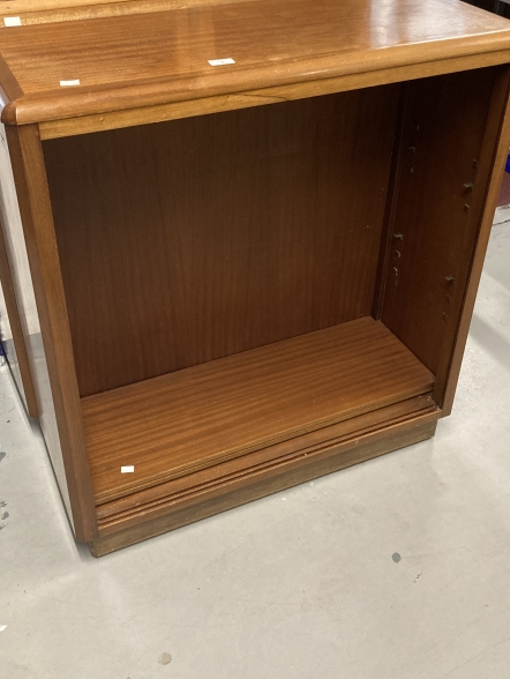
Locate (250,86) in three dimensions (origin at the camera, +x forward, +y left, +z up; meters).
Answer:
(1.01, 0.01, 0.36)

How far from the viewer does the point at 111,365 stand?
1617 millimetres

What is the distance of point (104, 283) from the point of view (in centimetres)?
149

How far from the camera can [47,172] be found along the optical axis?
129 centimetres

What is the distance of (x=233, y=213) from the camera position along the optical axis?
1538mm

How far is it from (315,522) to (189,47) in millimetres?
954

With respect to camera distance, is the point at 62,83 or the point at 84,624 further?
the point at 84,624

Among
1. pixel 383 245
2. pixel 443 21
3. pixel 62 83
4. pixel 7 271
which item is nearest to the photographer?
pixel 62 83

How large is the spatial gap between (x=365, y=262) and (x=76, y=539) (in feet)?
2.98

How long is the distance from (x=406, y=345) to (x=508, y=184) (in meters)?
1.19

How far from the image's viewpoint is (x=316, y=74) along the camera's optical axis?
105 centimetres

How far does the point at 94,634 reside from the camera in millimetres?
1327

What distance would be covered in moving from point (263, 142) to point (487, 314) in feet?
3.11

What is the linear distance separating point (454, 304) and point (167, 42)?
2.60ft

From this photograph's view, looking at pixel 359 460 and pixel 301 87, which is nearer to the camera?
pixel 301 87

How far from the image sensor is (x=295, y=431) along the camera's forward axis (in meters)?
1.54

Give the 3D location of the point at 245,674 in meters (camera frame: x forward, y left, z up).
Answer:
(1.27, 0.02, -0.57)

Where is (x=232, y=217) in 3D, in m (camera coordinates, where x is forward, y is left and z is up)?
(1.54, 0.05, 0.26)

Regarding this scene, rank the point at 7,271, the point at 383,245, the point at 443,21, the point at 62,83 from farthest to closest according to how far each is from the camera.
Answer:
the point at 383,245, the point at 7,271, the point at 443,21, the point at 62,83

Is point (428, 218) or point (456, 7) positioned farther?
point (428, 218)

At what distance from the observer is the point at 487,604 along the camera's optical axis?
1.38 metres

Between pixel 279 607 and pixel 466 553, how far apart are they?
1.29 ft

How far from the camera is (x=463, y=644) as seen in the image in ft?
4.33
